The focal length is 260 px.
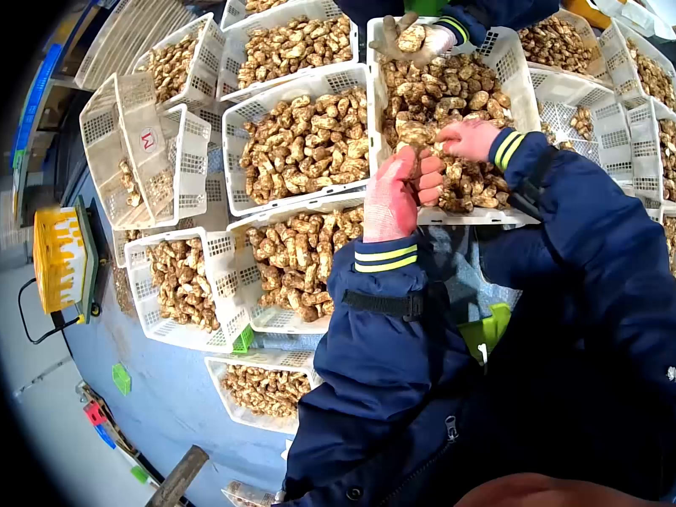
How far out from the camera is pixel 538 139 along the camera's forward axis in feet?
0.768

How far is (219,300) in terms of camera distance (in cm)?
62.2

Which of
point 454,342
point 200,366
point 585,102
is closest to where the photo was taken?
point 454,342

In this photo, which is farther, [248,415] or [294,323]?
[248,415]

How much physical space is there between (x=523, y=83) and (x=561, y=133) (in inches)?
17.14

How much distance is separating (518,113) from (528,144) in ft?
0.912

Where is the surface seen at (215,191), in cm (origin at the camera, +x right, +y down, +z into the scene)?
(-45.5, -22.2, 86.1)

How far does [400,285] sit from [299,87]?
2.226 ft

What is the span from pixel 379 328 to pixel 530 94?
1.758ft

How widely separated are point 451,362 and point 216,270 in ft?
1.916

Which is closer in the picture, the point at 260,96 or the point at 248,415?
the point at 260,96

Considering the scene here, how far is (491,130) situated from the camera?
295 millimetres

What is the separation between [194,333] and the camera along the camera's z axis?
0.698 metres

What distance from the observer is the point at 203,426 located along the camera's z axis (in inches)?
46.06

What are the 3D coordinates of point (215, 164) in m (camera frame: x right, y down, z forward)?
(-0.490, -0.339, 0.893)

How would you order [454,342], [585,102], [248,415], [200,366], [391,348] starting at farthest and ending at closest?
1. [200,366]
2. [248,415]
3. [585,102]
4. [454,342]
5. [391,348]

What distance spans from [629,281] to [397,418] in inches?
12.09

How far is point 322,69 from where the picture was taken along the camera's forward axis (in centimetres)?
59.8

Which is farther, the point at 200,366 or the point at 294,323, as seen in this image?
the point at 200,366

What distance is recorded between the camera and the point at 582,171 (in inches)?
7.27

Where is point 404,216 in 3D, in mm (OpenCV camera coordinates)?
(73, -41, 277)

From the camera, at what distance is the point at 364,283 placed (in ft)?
0.863

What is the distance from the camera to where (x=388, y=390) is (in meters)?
0.266
